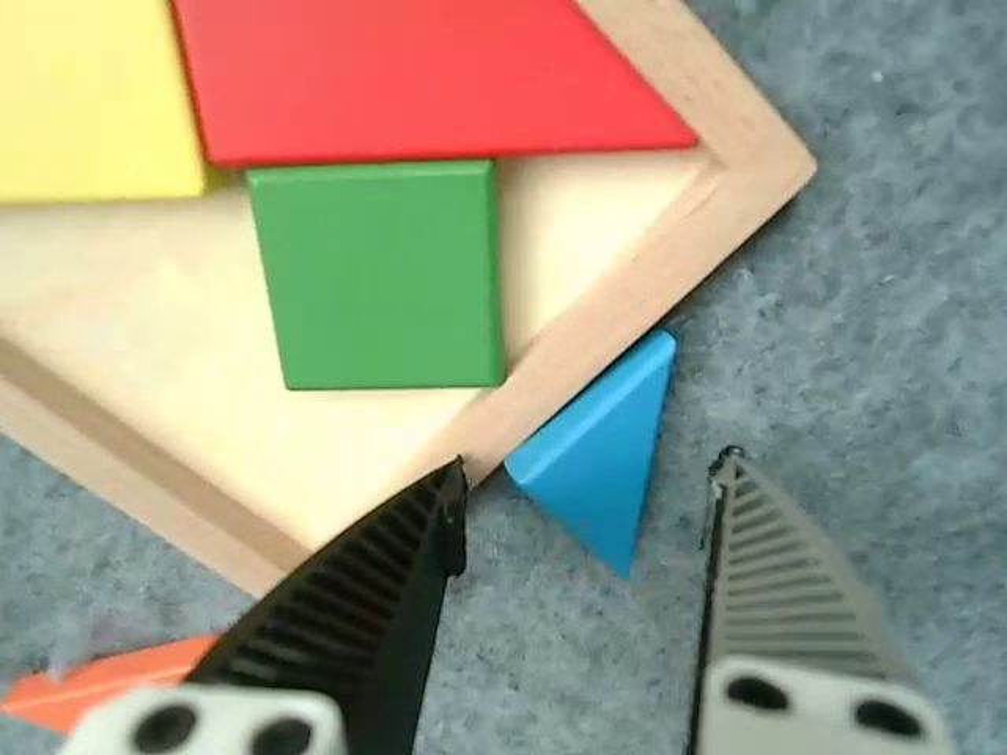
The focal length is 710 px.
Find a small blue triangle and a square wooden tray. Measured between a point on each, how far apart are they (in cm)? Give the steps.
Small blue triangle: pixel (582, 467), depth ≈ 11.9 cm
Square wooden tray: pixel (142, 384), depth ≈ 12.3 cm
Gap in the image plane ≈ 7.7 cm
Depth gap = 12.3 - 11.9 = 0.4 cm
Total distance = sqrt(gap in the image plane^2 + depth gap^2) = sqrt(7.7^2 + 0.4^2) = 7.7 cm
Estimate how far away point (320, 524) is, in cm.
13.3
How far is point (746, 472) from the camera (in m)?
0.112
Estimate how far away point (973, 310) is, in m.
0.116
